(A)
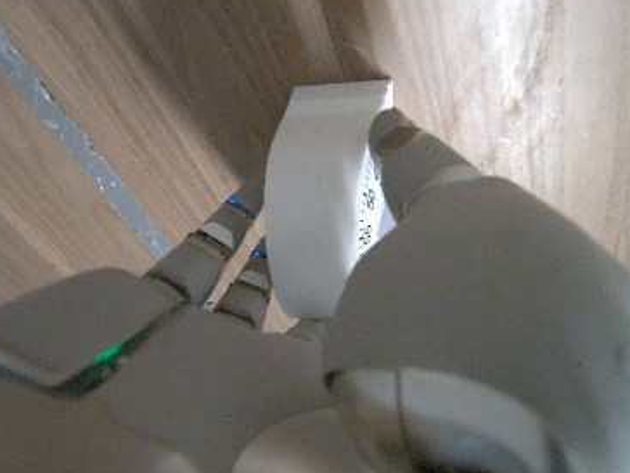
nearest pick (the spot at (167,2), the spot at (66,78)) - the spot at (167,2)
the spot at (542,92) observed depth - 17.1 centimetres
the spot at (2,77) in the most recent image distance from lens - 20.3 centimetres
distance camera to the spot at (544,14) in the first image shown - 15.3 centimetres
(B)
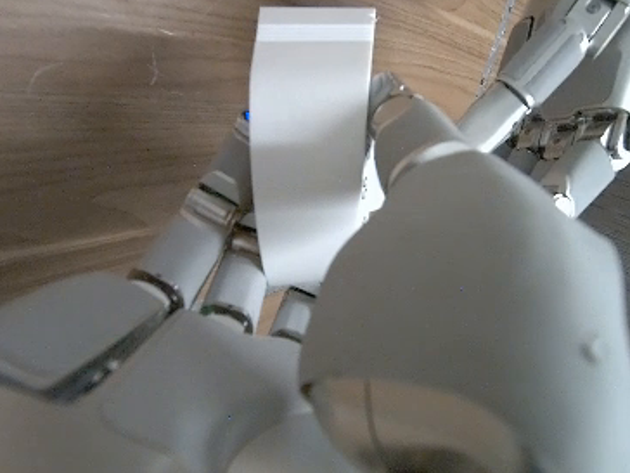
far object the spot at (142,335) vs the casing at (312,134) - the casing at (312,134)
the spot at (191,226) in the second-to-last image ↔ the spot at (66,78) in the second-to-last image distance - 9.8 centimetres
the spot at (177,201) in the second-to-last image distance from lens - 24.2 centimetres
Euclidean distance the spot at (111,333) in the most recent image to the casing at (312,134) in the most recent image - 6.9 centimetres
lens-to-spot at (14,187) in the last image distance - 20.3 centimetres
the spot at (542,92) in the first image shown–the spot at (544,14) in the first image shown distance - 3.0 centimetres
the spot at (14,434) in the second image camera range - 5.1 centimetres
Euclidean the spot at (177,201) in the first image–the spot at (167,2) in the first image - 10.5 centimetres
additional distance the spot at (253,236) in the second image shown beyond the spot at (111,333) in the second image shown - 5.7 centimetres
